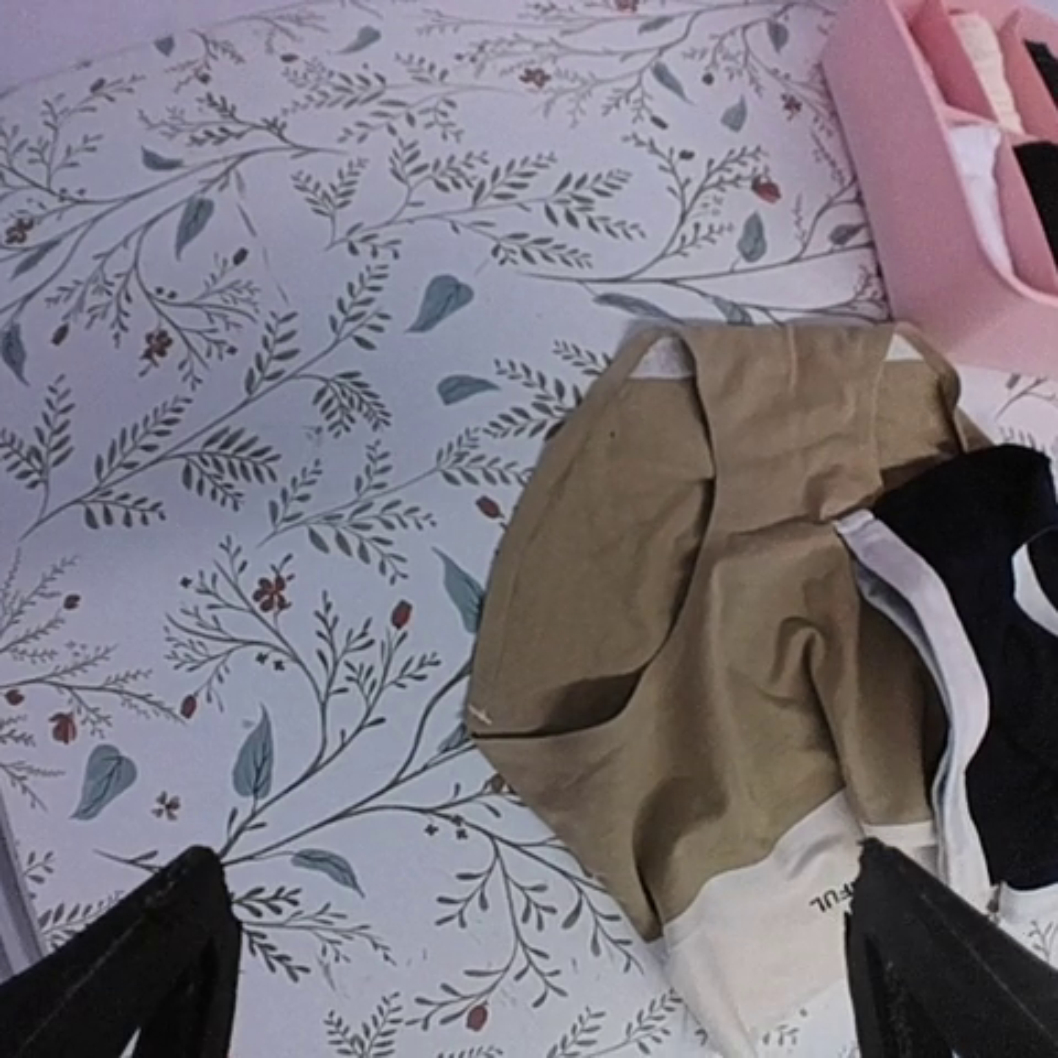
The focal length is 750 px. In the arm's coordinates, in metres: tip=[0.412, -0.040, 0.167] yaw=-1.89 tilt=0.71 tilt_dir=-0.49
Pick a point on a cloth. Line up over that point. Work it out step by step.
Cloth: pixel (691, 693)
Where the gripper would land: (473, 782)
Error right in the image ≈ 0.075 m
Error up in the image ≈ 0.031 m
Image right, in the arm's axes = (cos(yaw), sin(yaw)) = (cos(-1.89), sin(-1.89)) = (-0.314, -0.949)
Image up, in the arm's axes = (-sin(yaw), cos(yaw)) = (0.949, -0.314)
Move = error right × image right + error up × image up = 0.075 × (-0.314, -0.949) + 0.031 × (0.949, -0.314) = (0.006, -0.081) m
New position = tip + move = (0.412, -0.040) + (0.006, -0.081) = (0.418, -0.121) m
Length of the move = √(0.006² + (-0.081)²) = 0.081 m
Lined up already (within 0.02 m)? 0.081 ≥ 0.02, so no
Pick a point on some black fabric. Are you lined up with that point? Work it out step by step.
Black fabric: pixel (1048, 166)
Where the gripper would land: (473, 782)
Error right in the image ≈ 0.276 m
Error up in the image ≈ 0.274 m
Image right, in the arm's axes = (cos(yaw), sin(yaw)) = (cos(-1.89), sin(-1.89)) = (-0.314, -0.949)
Image up, in the arm's axes = (-sin(yaw), cos(yaw)) = (0.949, -0.314)
Move = error right × image right + error up × image up = 0.276 × (-0.314, -0.949) + 0.274 × (0.949, -0.314) = (0.173, -0.348) m
New position = tip + move = (0.412, -0.040) + (0.173, -0.348) = (0.585, -0.388) m
Length of the move = √(0.173² + (-0.348)²) = 0.389 m
Lined up (within 0.02 m)? 0.389 ≥ 0.02, so no
